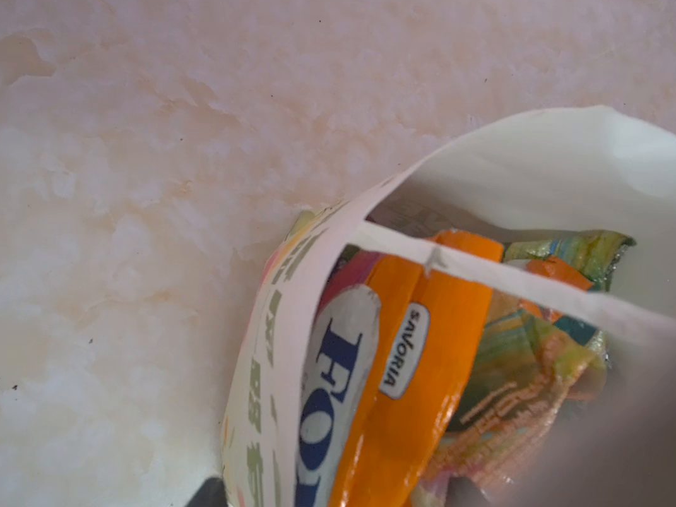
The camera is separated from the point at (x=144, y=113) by 305 millimeters.
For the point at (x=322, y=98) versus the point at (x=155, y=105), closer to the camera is the point at (x=155, y=105).
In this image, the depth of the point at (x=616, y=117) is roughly 116 millimeters.
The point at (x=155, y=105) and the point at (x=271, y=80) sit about 92 millimeters from each other.
